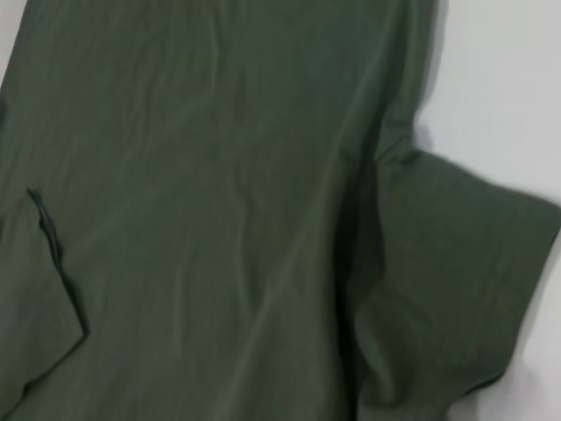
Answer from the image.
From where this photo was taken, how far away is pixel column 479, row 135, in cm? 27.6
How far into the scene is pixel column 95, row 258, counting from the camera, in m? 0.418
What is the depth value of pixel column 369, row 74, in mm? 321
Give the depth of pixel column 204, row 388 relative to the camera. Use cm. 31.6
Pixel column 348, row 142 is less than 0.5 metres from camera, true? yes
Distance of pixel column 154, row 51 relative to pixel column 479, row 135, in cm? 30.9
